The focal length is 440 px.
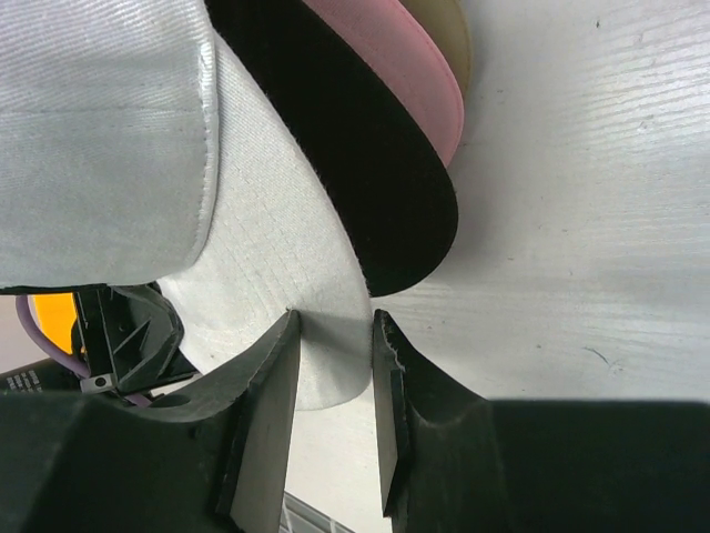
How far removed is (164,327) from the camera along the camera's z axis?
0.775ft

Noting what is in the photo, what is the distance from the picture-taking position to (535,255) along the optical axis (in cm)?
20.4

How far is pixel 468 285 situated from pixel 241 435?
17.9cm

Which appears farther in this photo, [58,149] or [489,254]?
[489,254]

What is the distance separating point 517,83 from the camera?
0.625 feet

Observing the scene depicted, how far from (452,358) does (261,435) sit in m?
0.180

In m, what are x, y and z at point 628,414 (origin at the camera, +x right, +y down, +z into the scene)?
(0.021, 0.011, 0.033)

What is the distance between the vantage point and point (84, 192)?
0.402 feet

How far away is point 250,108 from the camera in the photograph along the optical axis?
11.9 centimetres

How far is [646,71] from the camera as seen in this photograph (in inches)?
6.28

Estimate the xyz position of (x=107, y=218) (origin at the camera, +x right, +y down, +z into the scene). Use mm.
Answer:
(-75, -17, 130)

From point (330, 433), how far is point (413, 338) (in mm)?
133

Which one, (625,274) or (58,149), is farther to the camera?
(625,274)

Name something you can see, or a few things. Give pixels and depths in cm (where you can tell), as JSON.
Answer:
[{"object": "black brim", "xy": [377, 167]}, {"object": "pink brim", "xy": [388, 67], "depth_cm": 16.0}]

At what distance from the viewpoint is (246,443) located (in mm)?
75

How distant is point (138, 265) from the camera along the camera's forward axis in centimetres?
15.0

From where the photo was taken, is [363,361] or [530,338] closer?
[363,361]

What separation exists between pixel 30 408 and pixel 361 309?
11.0 cm
